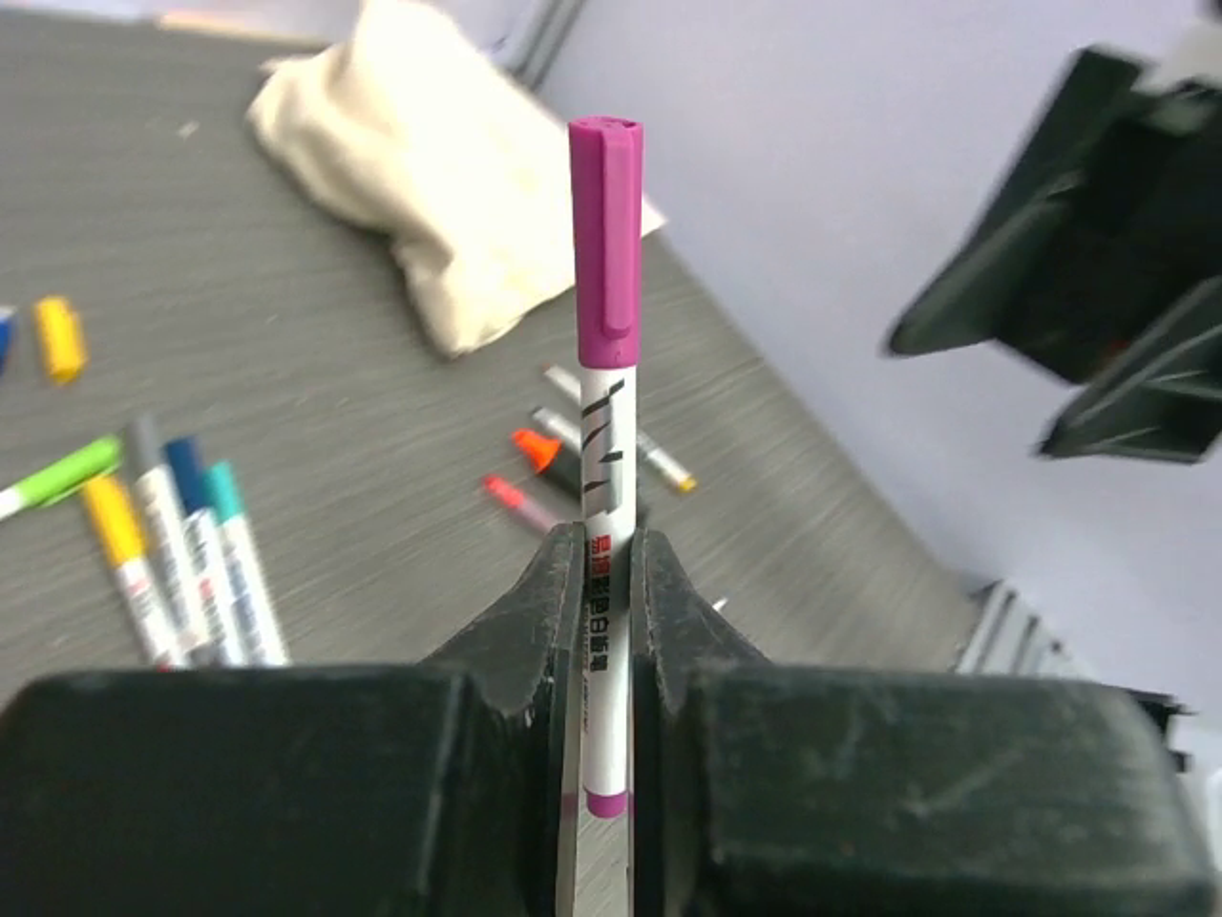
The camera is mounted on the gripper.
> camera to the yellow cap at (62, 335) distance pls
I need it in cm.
34.0 cm.
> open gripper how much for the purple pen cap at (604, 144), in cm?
1.1 cm.
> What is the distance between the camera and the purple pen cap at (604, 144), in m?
0.117 m.
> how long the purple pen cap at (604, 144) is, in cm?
4.0 cm.
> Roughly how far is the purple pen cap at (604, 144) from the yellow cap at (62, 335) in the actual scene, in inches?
13.2 in.
